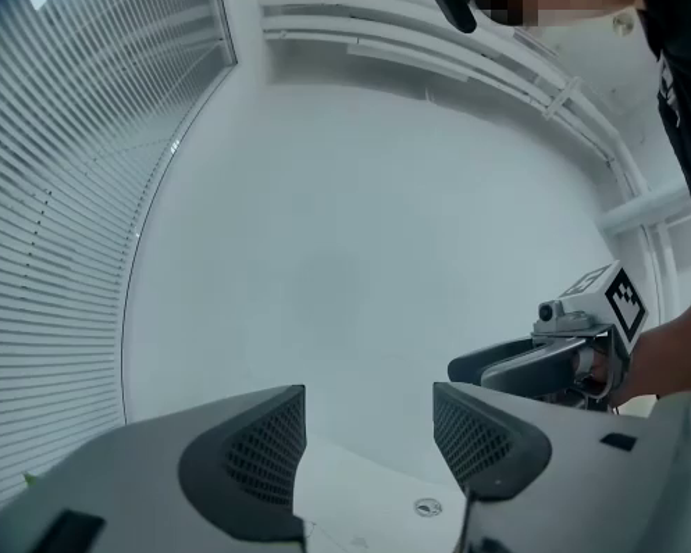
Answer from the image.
farther of pixel column 335, row 398 and pixel column 498, row 229:
pixel column 498, row 229
farther of pixel column 534, row 129 and pixel column 266, row 349:
pixel column 534, row 129
farther of pixel column 421, row 391 and pixel column 559, row 256:
pixel column 559, row 256
